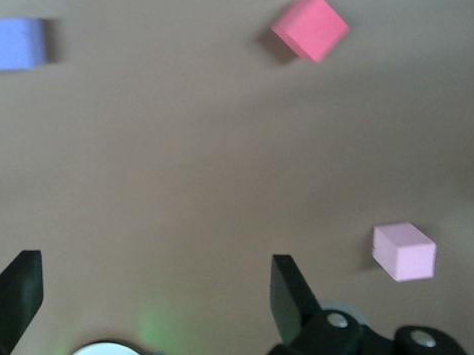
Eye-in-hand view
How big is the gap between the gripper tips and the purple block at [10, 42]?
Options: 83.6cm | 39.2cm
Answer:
39.2cm
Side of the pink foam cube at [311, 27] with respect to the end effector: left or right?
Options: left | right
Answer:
right
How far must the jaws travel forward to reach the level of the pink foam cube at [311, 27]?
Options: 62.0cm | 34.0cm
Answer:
34.0cm
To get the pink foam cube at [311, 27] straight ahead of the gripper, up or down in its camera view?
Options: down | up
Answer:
up
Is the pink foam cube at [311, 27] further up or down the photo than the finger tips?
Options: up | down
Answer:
up
